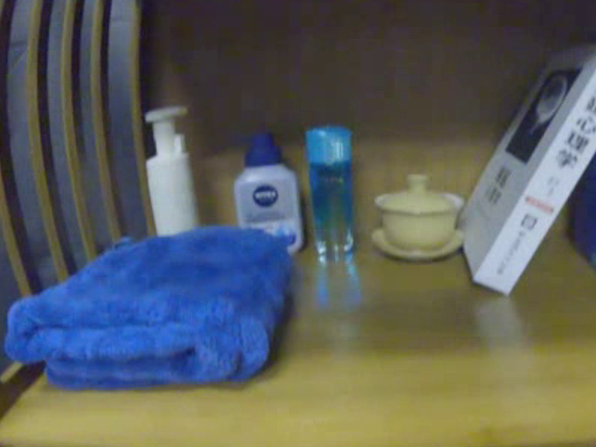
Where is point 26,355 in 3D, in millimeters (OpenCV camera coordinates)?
(-191, 82, 284)

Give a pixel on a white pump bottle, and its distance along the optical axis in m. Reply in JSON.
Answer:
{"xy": [169, 172], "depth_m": 0.475}

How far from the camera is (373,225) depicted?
522 millimetres

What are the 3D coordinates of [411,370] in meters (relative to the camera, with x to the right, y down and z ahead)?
(0.066, 0.099, 0.269)

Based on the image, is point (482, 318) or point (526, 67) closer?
point (482, 318)

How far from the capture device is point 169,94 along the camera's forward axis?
53.6cm

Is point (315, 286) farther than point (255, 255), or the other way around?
point (315, 286)

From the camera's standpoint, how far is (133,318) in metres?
0.277

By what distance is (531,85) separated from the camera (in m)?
0.468

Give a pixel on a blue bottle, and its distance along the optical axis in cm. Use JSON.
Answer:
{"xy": [330, 188], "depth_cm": 44.8}

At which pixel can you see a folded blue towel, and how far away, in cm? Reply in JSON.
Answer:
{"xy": [157, 310], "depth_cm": 27.5}

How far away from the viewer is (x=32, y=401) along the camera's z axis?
11.31 inches

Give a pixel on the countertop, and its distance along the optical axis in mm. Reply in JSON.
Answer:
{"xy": [432, 385], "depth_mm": 252}

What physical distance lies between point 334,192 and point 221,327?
0.221 m

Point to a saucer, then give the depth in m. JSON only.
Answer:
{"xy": [417, 255], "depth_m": 0.426}

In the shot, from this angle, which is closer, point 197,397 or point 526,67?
point 197,397

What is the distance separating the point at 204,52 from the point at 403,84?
221mm

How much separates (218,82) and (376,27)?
0.580 feet

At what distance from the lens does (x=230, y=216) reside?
56.4 cm

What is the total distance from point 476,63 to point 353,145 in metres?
0.164

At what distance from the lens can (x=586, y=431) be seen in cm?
19.0

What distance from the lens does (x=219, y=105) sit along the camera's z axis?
531 mm

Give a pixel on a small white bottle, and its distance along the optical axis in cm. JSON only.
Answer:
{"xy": [267, 191], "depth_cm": 47.6}
